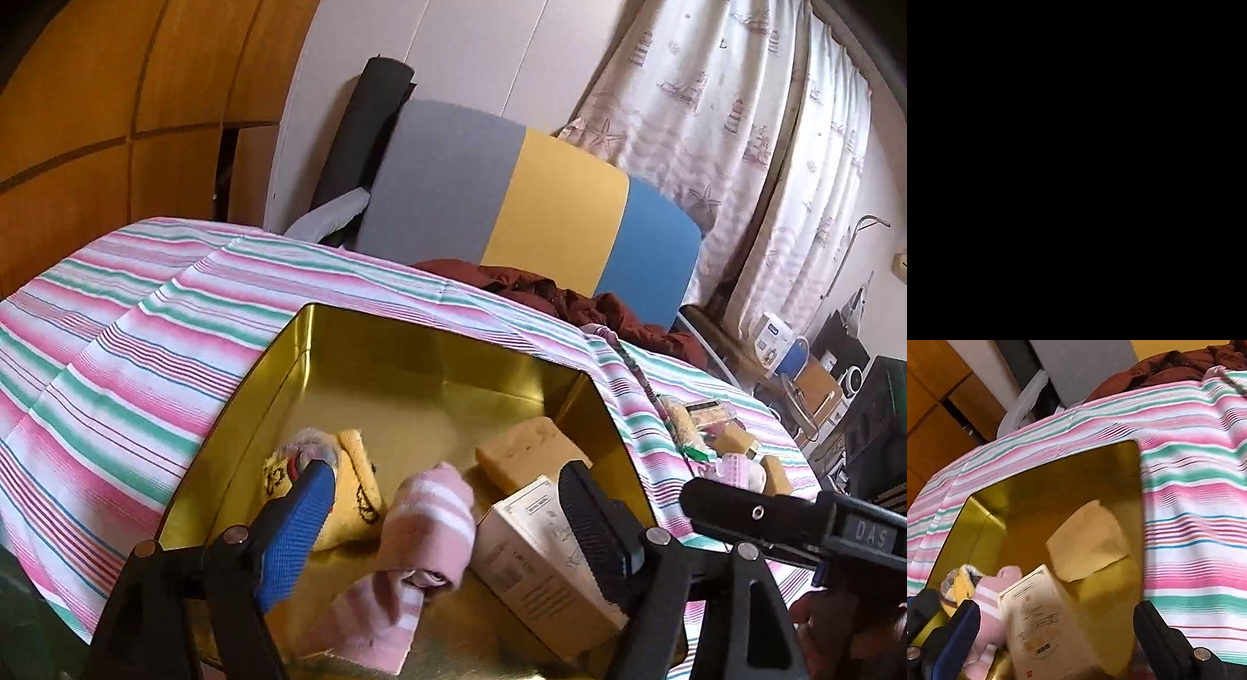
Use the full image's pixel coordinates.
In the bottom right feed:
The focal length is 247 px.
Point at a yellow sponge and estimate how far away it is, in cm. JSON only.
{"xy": [1089, 537], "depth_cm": 22.1}
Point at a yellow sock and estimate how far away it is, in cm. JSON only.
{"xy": [964, 581], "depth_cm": 24.9}
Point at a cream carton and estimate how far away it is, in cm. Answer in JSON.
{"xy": [1049, 633], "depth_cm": 15.4}
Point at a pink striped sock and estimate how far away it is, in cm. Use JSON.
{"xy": [987, 613], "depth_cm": 20.8}
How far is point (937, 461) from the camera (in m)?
0.948
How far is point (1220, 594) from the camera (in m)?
0.151
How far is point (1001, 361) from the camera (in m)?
1.075
